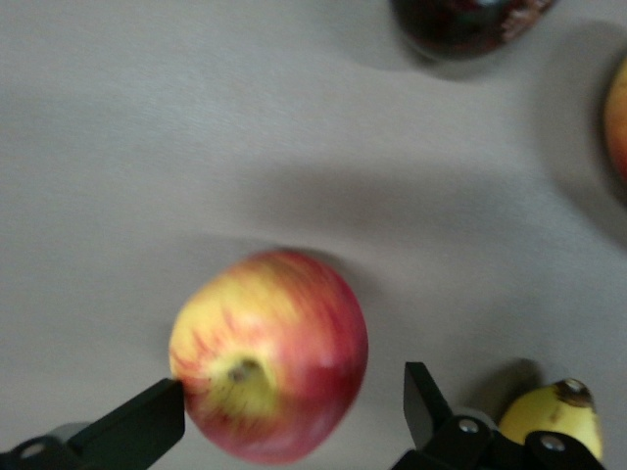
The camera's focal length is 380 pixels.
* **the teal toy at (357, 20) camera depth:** Not in the image.
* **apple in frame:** Yes.
